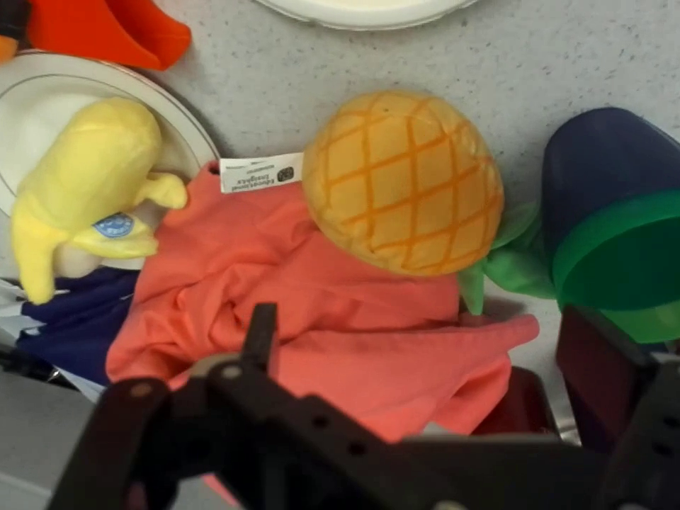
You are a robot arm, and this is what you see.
- Give me the depth of the round orange pineapple plushie. (Unit: centimeters) Reply in plain English. Write "skip" for anything that's not in the picture.
- Around 22.6cm.
- Who's closer to the camera, the spot at x=414, y=451 or the spot at x=657, y=348? Reply in plain English.
- Pretty sure it's the spot at x=414, y=451.
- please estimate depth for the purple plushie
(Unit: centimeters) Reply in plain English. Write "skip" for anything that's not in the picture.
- skip
- Judging from the image, how far is the blue-green cup at x=627, y=163 from the spot at x=330, y=27, in centimeters? Reply in plain English. Write "skip" for anything that's not in the picture.
- Roughly 14.5cm in a straight line.
- Going by depth from the camera, is the spot at x=332, y=126 the nearer one relative to the spot at x=108, y=263?
- Yes.
